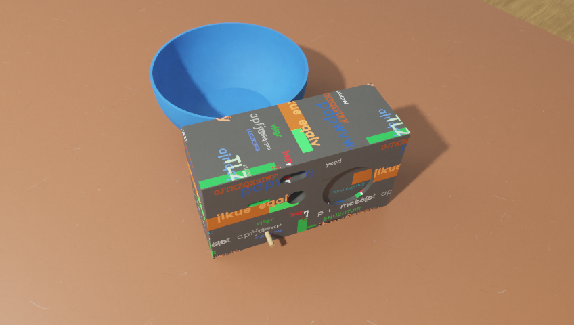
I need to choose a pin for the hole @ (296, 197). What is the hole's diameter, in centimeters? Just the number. 1.6
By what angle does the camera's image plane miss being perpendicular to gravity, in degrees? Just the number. 41
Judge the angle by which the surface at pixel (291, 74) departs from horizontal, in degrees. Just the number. 68
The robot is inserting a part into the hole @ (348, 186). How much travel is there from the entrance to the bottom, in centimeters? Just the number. 0.4
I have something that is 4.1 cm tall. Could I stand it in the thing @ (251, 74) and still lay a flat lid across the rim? yes
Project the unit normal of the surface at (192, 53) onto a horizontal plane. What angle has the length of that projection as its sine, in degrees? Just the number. 75
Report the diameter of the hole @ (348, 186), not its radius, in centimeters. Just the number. 4.7
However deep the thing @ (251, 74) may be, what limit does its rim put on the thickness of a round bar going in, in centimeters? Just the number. 14.5
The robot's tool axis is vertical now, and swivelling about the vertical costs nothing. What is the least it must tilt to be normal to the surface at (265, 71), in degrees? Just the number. 53
